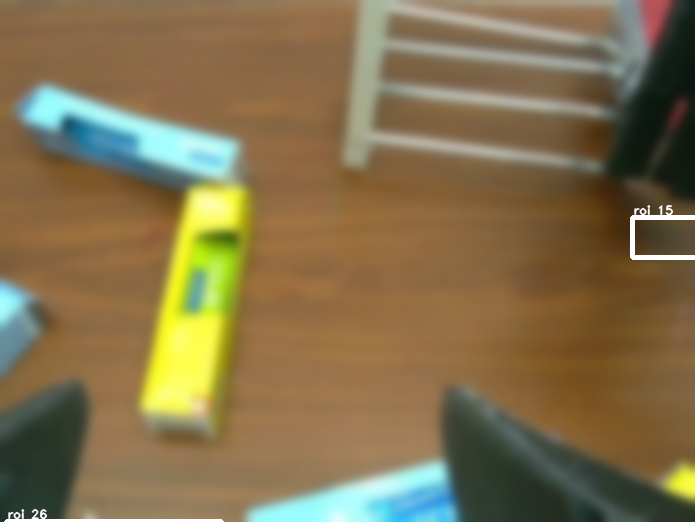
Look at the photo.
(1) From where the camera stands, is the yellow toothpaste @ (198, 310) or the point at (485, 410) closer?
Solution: The nearer one is the point at (485, 410).
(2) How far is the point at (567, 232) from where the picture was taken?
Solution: Maybe 453 millimetres.
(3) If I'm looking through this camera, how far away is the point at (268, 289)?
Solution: Roughly 403 millimetres from the viewpoint.
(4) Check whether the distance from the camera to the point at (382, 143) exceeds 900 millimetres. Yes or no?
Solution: No.
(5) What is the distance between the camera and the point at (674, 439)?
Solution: 362 millimetres.
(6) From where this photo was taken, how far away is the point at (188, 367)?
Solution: Depth: 326 millimetres.
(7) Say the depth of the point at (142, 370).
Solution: 361 millimetres or so.
